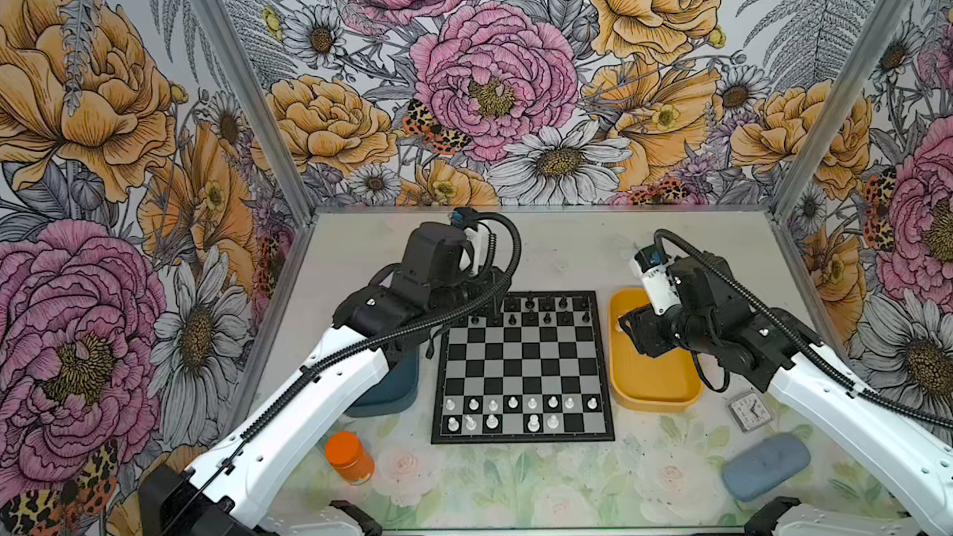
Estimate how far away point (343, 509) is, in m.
0.661
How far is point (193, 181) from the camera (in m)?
0.858
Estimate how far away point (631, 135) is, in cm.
110.9
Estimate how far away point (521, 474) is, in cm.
83.8
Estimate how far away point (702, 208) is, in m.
1.289
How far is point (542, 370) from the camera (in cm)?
93.9
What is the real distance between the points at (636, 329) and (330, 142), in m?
0.811
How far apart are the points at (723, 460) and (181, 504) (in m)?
0.780
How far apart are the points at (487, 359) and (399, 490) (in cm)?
26.6
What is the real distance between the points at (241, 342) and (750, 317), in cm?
94.2
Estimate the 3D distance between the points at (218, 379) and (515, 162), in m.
0.748
